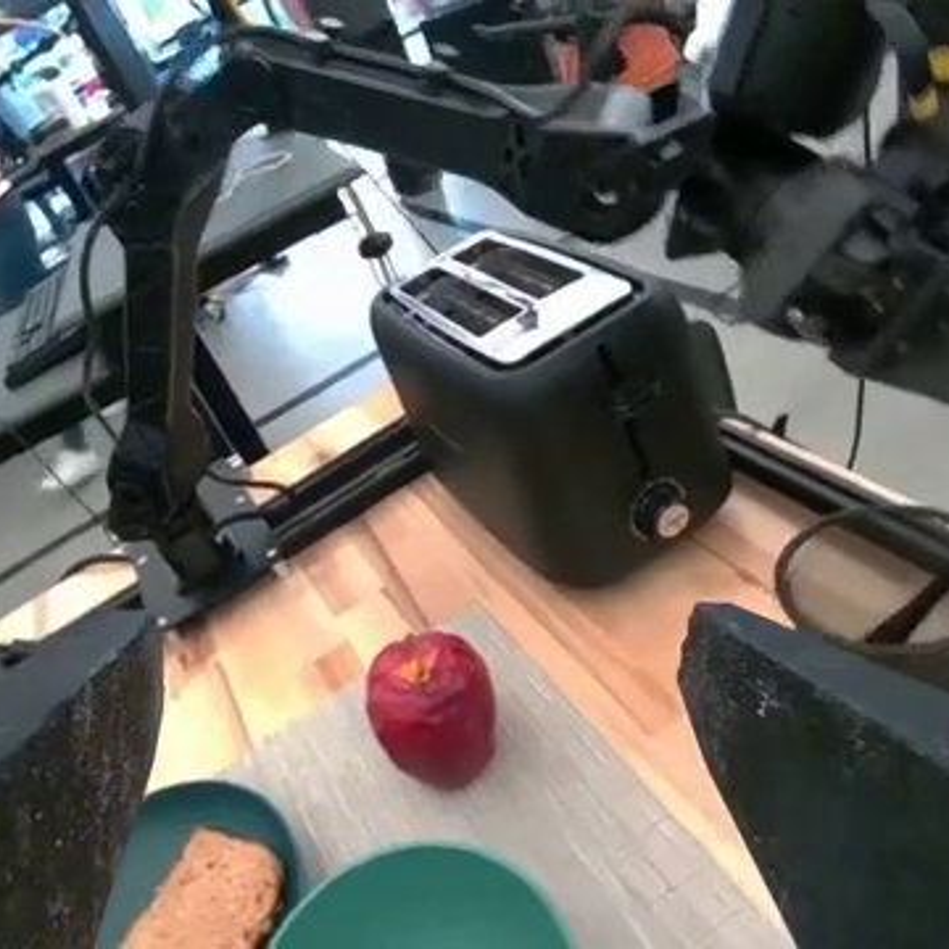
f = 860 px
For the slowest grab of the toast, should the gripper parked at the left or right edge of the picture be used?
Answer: Right.
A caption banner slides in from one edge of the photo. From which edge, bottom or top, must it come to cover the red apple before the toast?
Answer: Top.
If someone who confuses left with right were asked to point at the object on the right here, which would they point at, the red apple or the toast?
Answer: The toast.
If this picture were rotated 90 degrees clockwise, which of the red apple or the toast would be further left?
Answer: The toast.
